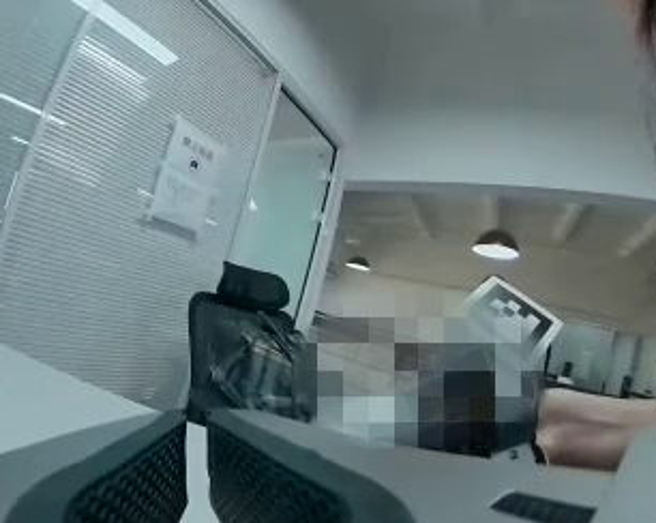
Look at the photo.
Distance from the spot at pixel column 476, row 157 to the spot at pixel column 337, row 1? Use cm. 160.5 cm.
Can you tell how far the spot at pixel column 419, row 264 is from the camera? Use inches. 217.0 in.
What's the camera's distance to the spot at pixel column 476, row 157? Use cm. 230.1 cm.
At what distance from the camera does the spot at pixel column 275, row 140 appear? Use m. 1.857 m.
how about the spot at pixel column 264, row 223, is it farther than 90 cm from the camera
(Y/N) Y.
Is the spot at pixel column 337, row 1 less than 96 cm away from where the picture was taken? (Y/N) N.
